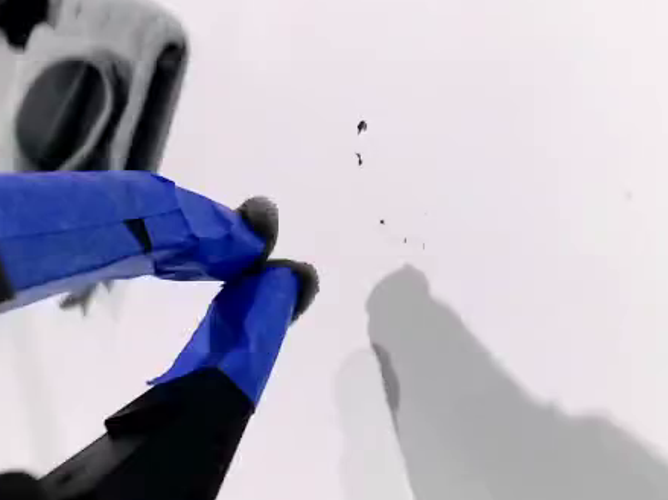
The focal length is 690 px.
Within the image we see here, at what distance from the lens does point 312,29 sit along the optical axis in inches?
7.90

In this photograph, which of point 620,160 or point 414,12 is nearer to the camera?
point 620,160

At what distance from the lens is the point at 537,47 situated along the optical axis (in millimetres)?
135

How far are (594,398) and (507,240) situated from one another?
3.4 cm

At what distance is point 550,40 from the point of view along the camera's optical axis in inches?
5.21

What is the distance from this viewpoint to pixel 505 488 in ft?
0.418

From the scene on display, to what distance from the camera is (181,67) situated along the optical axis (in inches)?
10.89

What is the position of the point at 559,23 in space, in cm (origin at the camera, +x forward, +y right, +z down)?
(13.1, 4.4, -4.4)

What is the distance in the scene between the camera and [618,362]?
0.112 metres

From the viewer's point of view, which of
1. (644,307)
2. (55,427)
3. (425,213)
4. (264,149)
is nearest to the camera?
(644,307)

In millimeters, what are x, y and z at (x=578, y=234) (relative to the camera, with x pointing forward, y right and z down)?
(121, 43, -3)

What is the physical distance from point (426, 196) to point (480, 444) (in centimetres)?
5.4

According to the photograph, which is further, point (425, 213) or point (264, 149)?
point (264, 149)

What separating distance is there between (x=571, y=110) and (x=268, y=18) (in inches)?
4.93

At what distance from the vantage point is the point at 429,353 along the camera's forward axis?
0.147 meters

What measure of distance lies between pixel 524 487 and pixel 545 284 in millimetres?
36

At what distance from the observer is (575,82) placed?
126 mm
